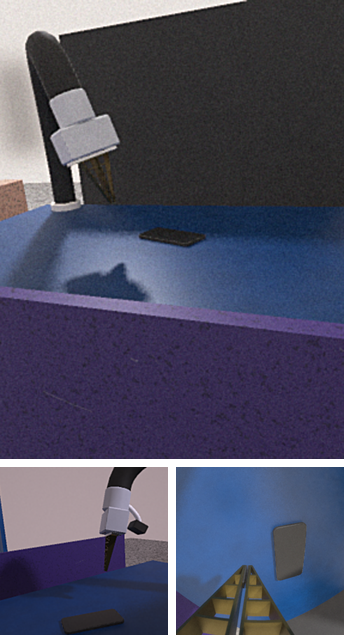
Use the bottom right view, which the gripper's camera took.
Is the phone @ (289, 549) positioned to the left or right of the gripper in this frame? right
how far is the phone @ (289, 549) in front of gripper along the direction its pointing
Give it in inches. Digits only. 4.2
